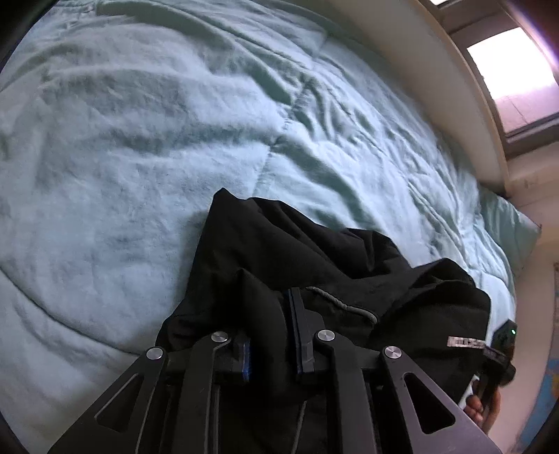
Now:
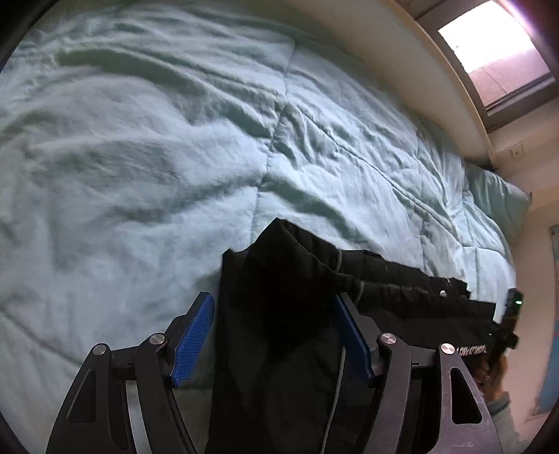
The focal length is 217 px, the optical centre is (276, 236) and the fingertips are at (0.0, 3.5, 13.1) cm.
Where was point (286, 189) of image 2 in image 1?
[300, 154]
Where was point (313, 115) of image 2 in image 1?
[338, 96]
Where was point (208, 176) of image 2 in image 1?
[220, 118]
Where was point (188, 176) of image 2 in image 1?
[198, 113]
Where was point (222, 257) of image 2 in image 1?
[213, 198]
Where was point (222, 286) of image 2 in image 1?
[203, 234]
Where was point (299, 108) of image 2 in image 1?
[324, 85]
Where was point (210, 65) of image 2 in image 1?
[242, 30]
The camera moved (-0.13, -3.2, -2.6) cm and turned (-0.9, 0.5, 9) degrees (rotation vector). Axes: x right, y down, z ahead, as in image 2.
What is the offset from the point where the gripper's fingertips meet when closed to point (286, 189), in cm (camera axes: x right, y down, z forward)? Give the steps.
Same point in image 1: (300, 154)
Lens distortion: too large to triangulate
Depth by eye ~ 20.1 cm
Right of the camera = (x - centre x) * depth / focal length = (286 - 276) * 20.1 / 217 = 0.9 cm
Down from the camera = (y - centre y) * depth / focal length = (189 - 236) * 20.1 / 217 = -4.4 cm
From the fingertips = (right, down, depth) - fingertips = (0.9, -4.4, 20.1) - (0.0, 3.5, 13.1) = (0.9, -7.9, 7.0) cm
Between the fingers? no
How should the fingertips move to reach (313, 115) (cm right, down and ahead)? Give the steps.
Same point in image 1: (338, 96)
Lens distortion: too large to triangulate
Depth by eye ~ 24.6 cm
Right of the camera ~ 4.9 cm
Down from the camera ~ -15.7 cm
From the fingertips = (right, down, depth) - fingertips = (4.9, -15.7, 24.6) - (0.0, 3.5, 13.1) = (4.9, -19.2, 11.5) cm
Between the fingers? no
